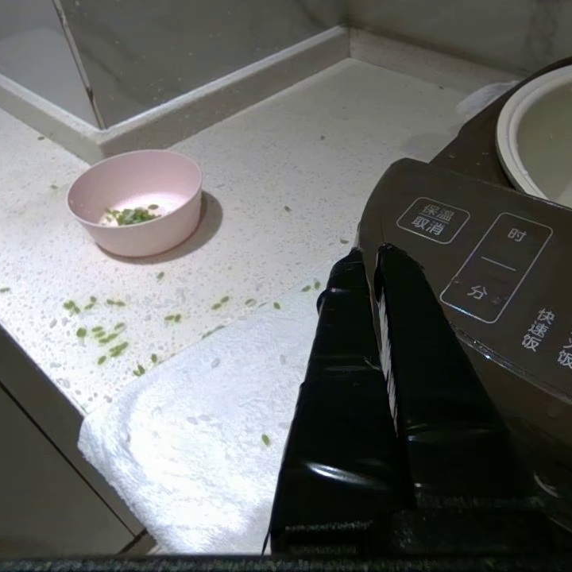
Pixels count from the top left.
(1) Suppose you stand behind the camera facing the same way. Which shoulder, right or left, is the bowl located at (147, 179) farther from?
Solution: right
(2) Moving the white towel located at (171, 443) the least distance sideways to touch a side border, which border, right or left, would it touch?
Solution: left
